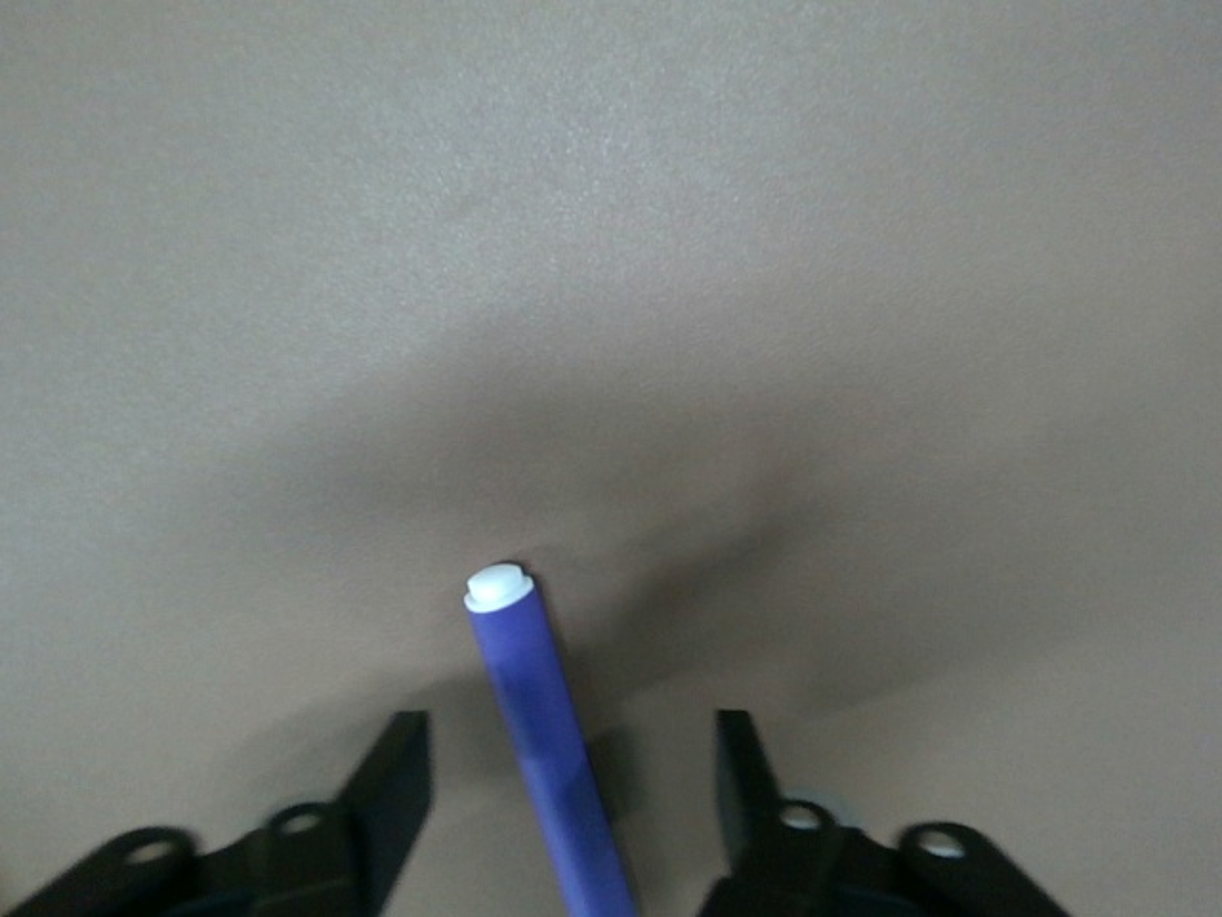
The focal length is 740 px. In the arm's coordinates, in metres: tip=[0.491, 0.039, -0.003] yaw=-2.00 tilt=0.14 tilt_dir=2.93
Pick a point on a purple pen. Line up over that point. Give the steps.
Purple pen: at (545, 736)
Going straight down, the gripper lands at: (570, 746)
Offset right in the image ≈ -0.005 m
Offset up in the image ≈ 0.006 m
Image right, in the arm's axes = (cos(yaw), sin(yaw)) = (cos(-2.00), sin(-2.00)) = (-0.416, -0.909)
Image up, in the arm's axes = (-sin(yaw), cos(yaw)) = (0.909, -0.416)
Move = offset right * image right + offset up * image up = -0.005 * (-0.416, -0.909) + 0.006 * (0.909, -0.416) = (0.008, 0.002) m
Goal = tip + move = (0.491, 0.039) + (0.008, 0.002) = (0.499, 0.041) m
Length of the move = sqrt(0.008^2 + 0.002^2) = 0.008 m
Lined up already (within 0.02 m)? 0.008 < 0.02, so yes
